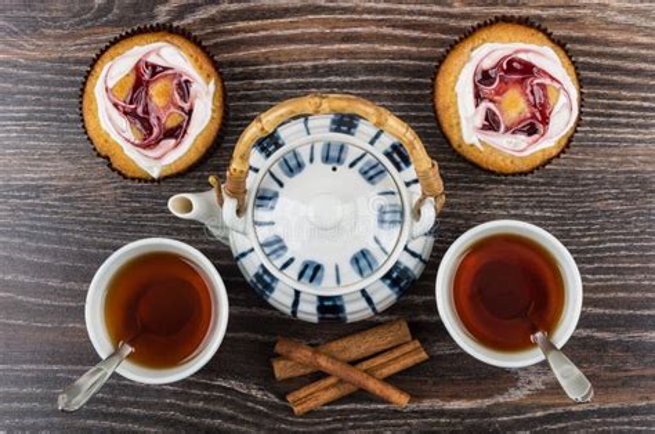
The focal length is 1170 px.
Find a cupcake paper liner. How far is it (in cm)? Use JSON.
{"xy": [149, 31], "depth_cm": 71.9}
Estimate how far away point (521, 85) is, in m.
0.684
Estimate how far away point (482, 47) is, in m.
0.700
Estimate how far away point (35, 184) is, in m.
0.741
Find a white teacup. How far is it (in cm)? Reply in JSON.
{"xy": [460, 328], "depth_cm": 67.7}
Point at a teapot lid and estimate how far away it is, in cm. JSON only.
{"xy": [329, 212], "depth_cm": 64.7}
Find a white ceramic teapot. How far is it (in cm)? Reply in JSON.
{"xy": [324, 208], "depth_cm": 64.7}
